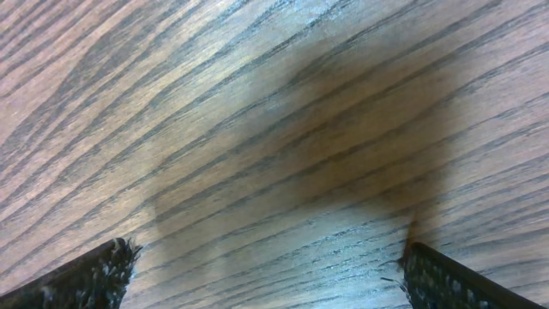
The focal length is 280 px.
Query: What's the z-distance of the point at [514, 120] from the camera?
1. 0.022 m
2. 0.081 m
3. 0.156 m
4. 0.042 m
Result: 2.
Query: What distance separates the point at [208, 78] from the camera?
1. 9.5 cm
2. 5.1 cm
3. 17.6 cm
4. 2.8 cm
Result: 1.
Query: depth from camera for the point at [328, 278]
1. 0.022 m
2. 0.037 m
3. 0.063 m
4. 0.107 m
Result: 4.
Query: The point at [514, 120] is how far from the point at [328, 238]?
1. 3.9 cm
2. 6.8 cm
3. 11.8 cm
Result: 2.
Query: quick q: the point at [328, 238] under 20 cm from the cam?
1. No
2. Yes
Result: 2.
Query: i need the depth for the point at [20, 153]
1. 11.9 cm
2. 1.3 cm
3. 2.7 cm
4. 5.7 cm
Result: 1.
